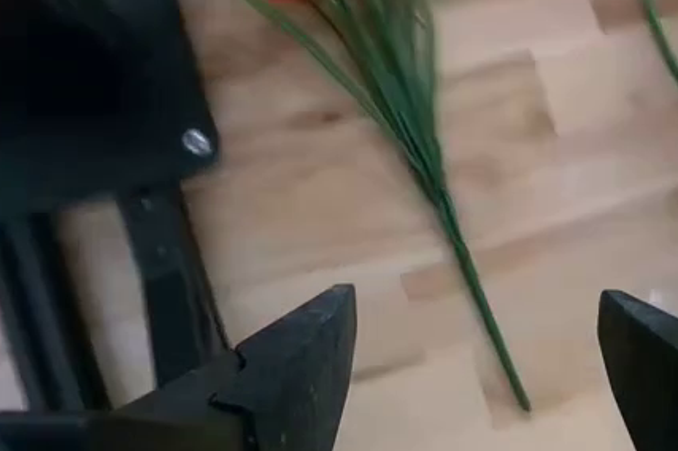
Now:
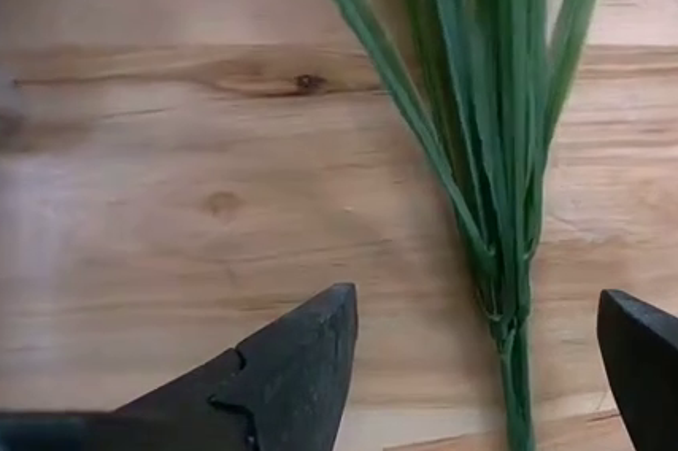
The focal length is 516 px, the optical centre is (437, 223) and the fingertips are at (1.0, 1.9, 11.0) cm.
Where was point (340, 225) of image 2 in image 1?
[357, 172]
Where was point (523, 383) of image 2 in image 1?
[459, 233]
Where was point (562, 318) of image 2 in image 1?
[469, 195]
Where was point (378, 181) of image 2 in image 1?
[369, 150]
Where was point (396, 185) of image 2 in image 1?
[376, 150]
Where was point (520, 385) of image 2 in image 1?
[457, 234]
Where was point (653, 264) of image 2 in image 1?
[508, 162]
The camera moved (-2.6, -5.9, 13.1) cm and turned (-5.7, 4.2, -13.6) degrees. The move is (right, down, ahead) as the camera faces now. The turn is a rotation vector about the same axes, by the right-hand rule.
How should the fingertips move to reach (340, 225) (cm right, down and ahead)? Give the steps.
Match in image 1: (357, 172)
Lens distortion: small
Corrected for the turn = (357, 172) rotated by (5.7, -4.2, 13.6) degrees = (337, 96)
Disparity in y = 96 - 225 = -129 px
Pixels from centre = 96 - 223 = -127 px
Depth = (focal length · move down - pixels from centre · move ahead) / disparity = (516 · (-5.9) - (-127) · 13.1) / (-129) = (-3044.4 - (-1663.7)) / (-129) = -1380.7 / (-129) = 10.7 cm
Right of the camera = (x - centre x) · depth / focal length = (340 - 437) · 10.7 / 516 = -2.0 cm
Down from the camera = (y - centre y) · depth / focal length = (225 - 223) · 10.7 / 516 = 0.0 cm
From the fingertips = (right, down, depth) - fingertips = (-2.0, 0.0, 10.7) - (1.0, 1.9, 11.0) = (-3.0, -1.9, -0.3) cm
Between the fingers? no
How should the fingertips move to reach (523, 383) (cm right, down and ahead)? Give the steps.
Match in image 1: (459, 233)
Lens distortion: small
Corrected for the turn = (459, 233) rotated by (5.7, -4.2, 13.6) degrees = (425, 182)
Disparity in y = 182 - 383 = -201 px
Pixels from centre = 182 - 223 = -41 px
Depth = (focal length · move down - pixels from centre · move ahead) / disparity = (516 · (-5.9) - (-41) · 13.1) / (-201) = (-3044.4 - (-537.1)) / (-201) = -2507.3 / (-201) = 12.5 cm
Right of the camera = (x - centre x) · depth / focal length = (523 - 437) · 12.5 / 516 = 2.1 cm
Down from the camera = (y - centre y) · depth / focal length = (383 - 223) · 12.5 / 516 = 3.9 cm
From the fingertips = (right, down, depth) - fingertips = (2.1, 3.9, 12.5) - (1.0, 1.9, 11.0) = (1.1, 2.0, 1.5) cm
Between the fingers? no
